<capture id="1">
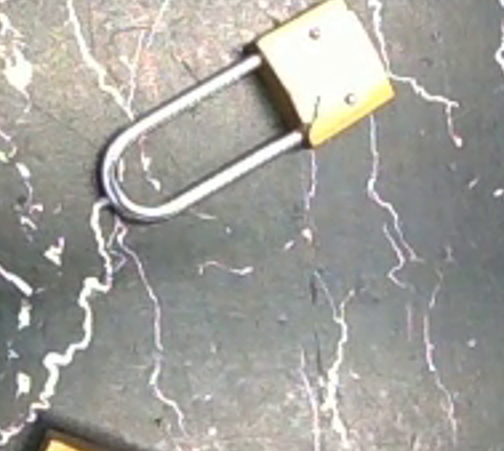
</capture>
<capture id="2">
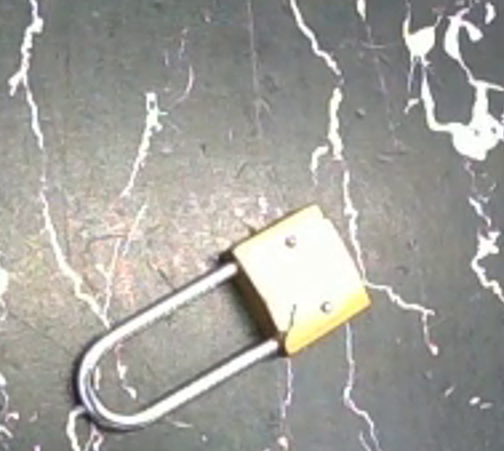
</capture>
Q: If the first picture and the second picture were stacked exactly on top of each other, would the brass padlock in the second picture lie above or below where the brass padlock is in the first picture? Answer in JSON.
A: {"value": "below"}
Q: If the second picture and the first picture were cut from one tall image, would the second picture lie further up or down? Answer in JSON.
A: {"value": "up"}
